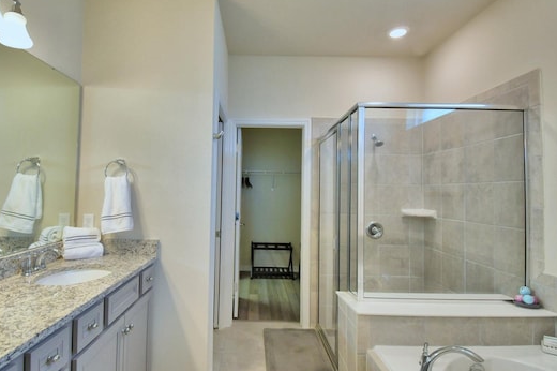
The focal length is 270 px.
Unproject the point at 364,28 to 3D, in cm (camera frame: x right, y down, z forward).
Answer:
(72, -135, 238)

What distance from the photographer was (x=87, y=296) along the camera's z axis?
1.07 meters

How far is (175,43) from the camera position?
71.3 inches

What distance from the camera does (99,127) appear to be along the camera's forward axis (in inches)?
69.5

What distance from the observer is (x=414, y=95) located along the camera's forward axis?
299 cm

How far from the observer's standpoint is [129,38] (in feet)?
5.90

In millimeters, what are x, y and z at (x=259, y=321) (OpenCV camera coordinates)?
(-211, 1406, 2864)

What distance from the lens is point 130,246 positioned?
5.69 ft

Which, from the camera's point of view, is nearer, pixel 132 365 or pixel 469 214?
pixel 132 365

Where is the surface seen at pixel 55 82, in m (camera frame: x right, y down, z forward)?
(-1.39, -0.64, 1.55)

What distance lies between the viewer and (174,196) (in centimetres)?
180

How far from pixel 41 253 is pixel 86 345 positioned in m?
0.66

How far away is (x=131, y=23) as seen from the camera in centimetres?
180

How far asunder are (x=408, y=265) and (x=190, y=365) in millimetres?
1991

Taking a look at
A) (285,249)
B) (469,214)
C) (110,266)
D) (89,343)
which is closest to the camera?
(89,343)

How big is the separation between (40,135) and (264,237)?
3518 mm

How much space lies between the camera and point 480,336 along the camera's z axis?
5.55 ft

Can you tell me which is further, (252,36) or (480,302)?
(252,36)

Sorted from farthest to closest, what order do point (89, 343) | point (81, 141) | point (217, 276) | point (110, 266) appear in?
point (217, 276), point (81, 141), point (110, 266), point (89, 343)

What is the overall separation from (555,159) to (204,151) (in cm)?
209

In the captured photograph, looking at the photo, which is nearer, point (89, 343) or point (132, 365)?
point (89, 343)

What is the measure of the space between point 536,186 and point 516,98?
1.93ft

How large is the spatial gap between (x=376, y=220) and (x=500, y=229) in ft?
2.71
